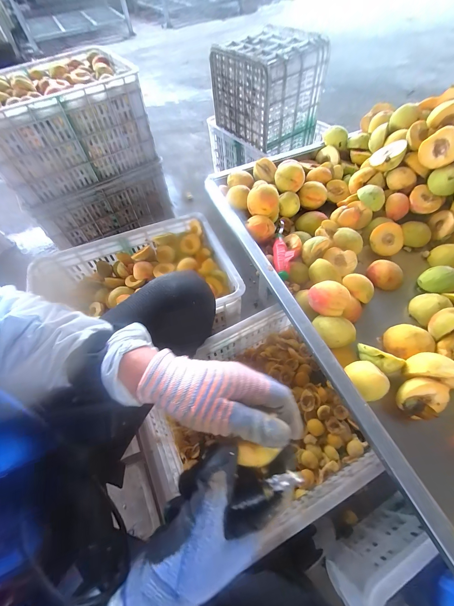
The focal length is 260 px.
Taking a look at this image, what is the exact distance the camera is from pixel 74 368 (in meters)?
0.244

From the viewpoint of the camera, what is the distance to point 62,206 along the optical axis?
37.78 inches

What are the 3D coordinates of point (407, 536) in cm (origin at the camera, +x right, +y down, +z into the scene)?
(32.0, 41.2, 45.1)

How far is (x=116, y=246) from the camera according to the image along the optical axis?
802 mm

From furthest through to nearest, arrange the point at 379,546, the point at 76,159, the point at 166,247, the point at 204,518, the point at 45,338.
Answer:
the point at 76,159 → the point at 166,247 → the point at 379,546 → the point at 45,338 → the point at 204,518

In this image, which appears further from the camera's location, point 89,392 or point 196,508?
point 89,392

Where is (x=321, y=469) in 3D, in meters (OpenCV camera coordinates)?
(0.191, 0.336, 0.517)

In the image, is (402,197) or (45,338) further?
(402,197)

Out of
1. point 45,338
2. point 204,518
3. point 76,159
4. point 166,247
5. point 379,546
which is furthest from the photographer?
point 76,159

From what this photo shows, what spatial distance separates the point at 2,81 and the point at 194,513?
1.284m

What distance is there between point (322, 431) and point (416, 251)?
0.418 metres

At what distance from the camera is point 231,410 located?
21.3 cm

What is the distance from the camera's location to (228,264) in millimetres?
694

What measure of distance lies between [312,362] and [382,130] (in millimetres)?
543

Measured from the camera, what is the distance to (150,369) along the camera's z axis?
0.225 m

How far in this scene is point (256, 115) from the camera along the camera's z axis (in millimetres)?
964

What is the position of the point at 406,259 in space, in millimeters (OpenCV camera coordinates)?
(365, -88, 519)

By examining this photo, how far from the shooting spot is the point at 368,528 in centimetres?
55.6

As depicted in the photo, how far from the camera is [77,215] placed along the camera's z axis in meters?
0.999

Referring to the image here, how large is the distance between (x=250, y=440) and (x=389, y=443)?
0.616 feet

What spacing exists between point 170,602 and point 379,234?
0.567m

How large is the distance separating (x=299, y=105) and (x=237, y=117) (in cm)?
24.9

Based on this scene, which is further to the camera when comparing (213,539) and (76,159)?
(76,159)
